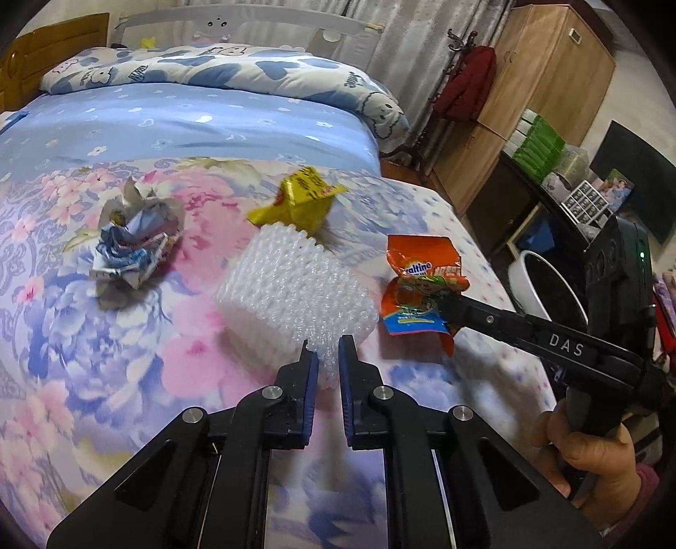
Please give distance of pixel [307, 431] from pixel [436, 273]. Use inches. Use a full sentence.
The vector from pixel [307, 431] to pixel [436, 273] has a length of 5.5 in.

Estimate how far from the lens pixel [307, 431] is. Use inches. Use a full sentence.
The camera is separated from pixel [307, 431] by 2.7 in.

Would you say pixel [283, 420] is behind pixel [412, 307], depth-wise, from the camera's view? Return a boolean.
False

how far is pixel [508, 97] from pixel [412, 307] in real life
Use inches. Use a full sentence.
The straight-line distance between pixel [412, 307] and pixel [508, 97] is 73.3 in.

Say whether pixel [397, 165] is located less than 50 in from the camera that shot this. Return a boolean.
False

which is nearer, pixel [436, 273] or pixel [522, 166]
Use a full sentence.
Checking pixel [436, 273] against pixel [522, 166], the one with less depth is pixel [436, 273].

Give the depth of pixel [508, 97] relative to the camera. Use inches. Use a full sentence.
From where the picture was taken, pixel [508, 97] is about 41.9 in away.

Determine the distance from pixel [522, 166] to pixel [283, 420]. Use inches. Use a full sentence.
The estimated distance from pixel [283, 420] to pixel [522, 166] is 66.9 in.

